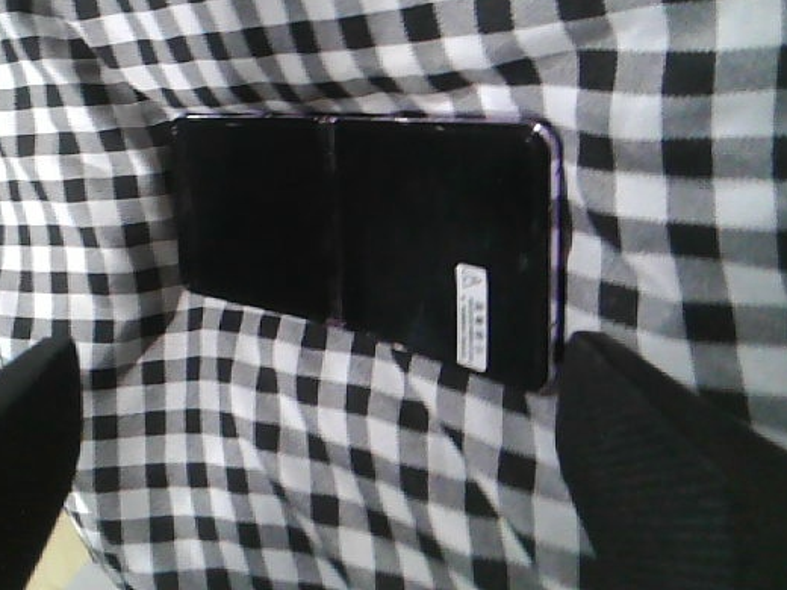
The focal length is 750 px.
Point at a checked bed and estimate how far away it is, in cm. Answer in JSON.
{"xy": [294, 0], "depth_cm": 22.1}
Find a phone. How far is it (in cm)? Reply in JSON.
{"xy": [370, 244], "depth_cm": 25.1}
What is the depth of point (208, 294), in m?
0.305
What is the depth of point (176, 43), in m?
0.261
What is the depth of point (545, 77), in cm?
19.3
